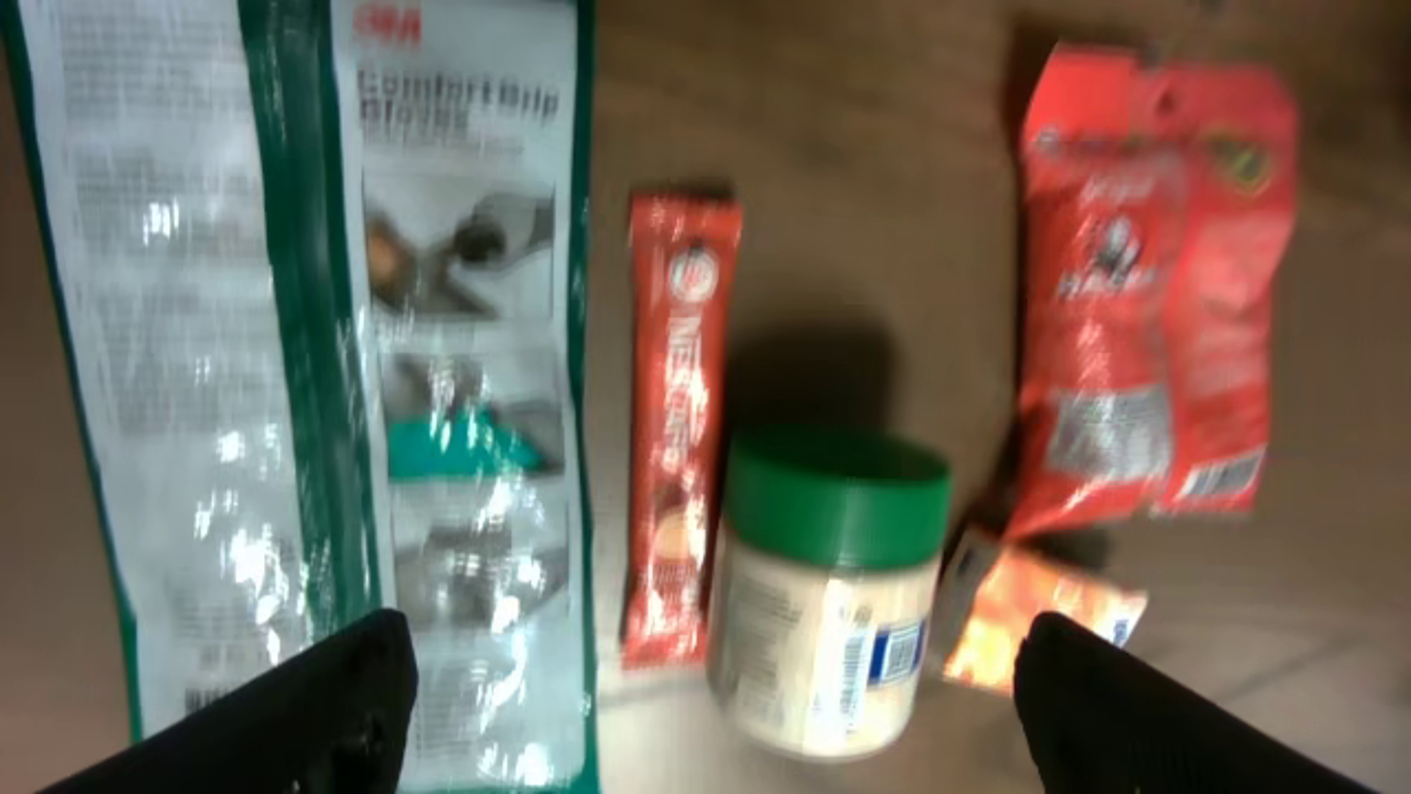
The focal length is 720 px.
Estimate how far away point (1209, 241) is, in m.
0.228
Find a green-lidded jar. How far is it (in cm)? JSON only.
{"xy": [834, 492], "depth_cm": 18.4}
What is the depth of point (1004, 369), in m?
0.259
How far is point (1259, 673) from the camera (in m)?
0.331
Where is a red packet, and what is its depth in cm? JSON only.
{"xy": [684, 232], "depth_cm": 21.2}
